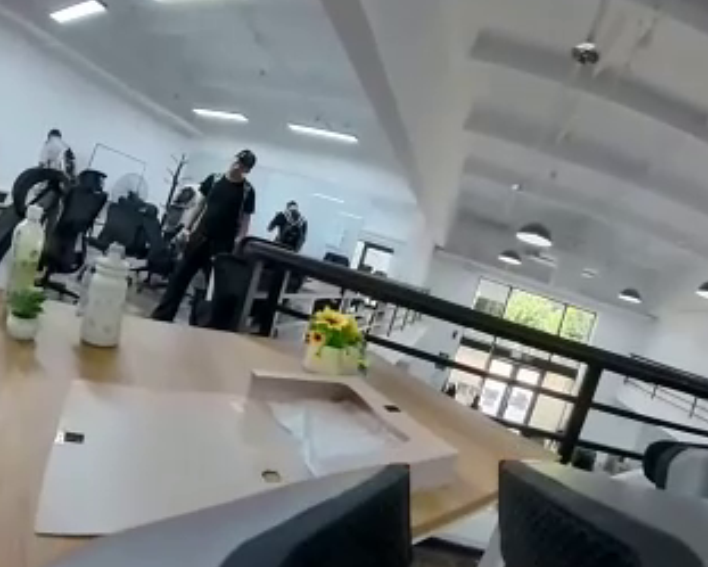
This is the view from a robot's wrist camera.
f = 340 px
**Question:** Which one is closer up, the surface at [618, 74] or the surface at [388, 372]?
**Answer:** surface at [388, 372]

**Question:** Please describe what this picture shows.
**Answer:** The picture shows a tilted view of a bright, open office with a wooden table holding an open white box, bottles and small potted plants, while several people stand near black chairs beyond a dark railing.

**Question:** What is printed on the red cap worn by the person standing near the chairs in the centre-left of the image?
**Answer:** The cap worn by that person is black rather than red.

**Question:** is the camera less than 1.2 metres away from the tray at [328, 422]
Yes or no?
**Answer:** yes

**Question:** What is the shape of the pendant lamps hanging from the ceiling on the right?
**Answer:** The pendant lamps are dome-shaped.

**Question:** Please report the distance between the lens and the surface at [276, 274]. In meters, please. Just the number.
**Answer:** 1.54

